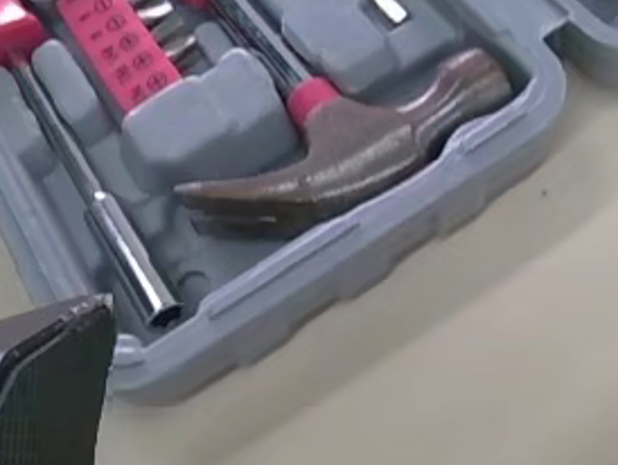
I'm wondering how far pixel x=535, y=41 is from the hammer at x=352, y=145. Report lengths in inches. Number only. 1.8
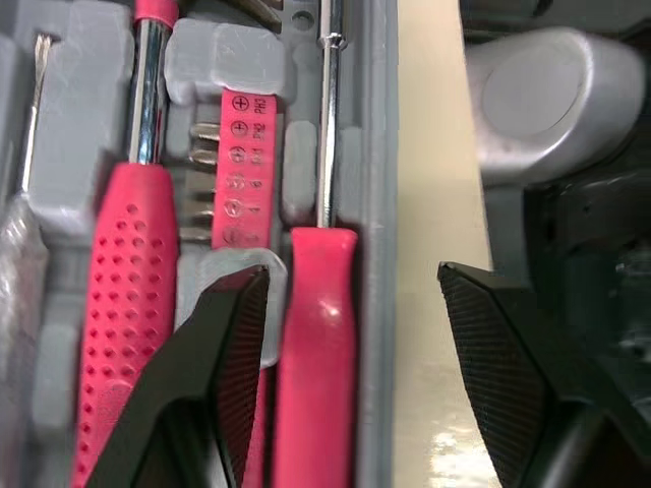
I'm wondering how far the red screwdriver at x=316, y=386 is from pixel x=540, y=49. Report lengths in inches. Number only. 9.3
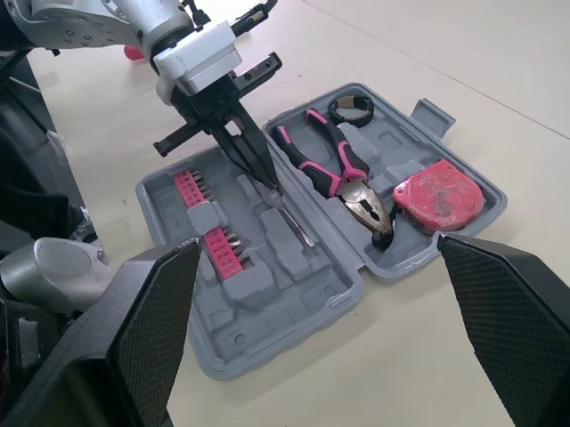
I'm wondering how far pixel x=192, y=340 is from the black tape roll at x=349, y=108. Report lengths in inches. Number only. 10.5
